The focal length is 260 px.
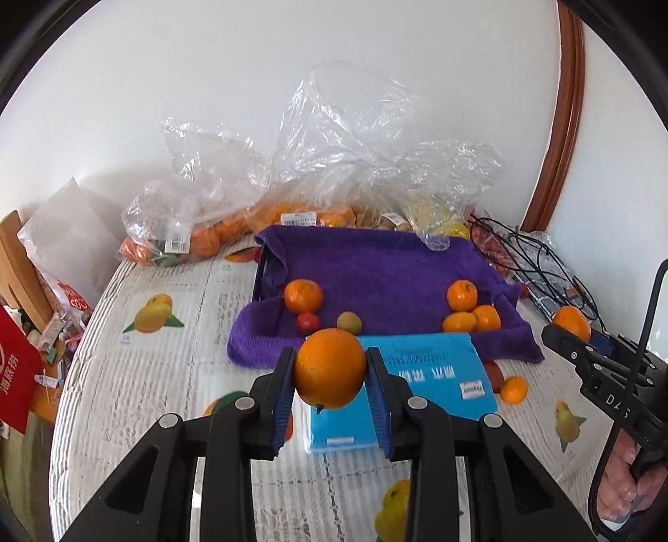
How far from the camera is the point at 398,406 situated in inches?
2.91

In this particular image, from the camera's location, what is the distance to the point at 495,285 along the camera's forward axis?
309 millimetres

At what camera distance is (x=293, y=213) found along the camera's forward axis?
1.241 feet

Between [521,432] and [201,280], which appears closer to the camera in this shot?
[521,432]

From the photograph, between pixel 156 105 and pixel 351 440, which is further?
pixel 156 105

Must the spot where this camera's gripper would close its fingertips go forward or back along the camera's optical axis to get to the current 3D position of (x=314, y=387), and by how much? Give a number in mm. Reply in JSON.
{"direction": "back", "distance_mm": 32}

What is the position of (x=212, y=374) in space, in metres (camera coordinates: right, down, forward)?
(-0.114, 0.083, 0.222)

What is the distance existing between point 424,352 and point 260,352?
142 millimetres

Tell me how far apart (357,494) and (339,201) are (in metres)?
0.353

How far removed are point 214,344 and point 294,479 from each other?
0.156 metres

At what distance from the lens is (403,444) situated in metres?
0.062

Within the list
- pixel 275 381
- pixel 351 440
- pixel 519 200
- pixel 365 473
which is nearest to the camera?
pixel 275 381

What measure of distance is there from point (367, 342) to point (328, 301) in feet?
0.373

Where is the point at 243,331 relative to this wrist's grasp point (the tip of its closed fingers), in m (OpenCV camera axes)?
(-0.078, 0.003, 0.093)

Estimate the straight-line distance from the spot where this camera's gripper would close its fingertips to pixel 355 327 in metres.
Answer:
0.134

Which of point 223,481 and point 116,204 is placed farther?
point 116,204

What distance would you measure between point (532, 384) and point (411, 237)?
0.940 ft

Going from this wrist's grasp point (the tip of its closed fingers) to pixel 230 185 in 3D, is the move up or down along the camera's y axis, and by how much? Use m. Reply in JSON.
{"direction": "up", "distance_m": 0.152}

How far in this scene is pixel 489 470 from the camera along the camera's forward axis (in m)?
0.045

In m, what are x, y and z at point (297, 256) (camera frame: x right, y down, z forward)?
(-0.047, -0.047, 0.364)

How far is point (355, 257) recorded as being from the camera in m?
0.378

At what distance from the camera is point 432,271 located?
0.376 meters

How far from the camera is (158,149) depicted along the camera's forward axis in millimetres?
339

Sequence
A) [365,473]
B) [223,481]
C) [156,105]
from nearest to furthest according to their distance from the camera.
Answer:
[223,481] < [365,473] < [156,105]

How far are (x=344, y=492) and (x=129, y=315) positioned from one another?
0.312 m

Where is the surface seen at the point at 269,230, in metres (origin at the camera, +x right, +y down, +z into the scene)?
(-0.085, -0.082, 0.347)

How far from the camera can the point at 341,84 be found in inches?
10.92
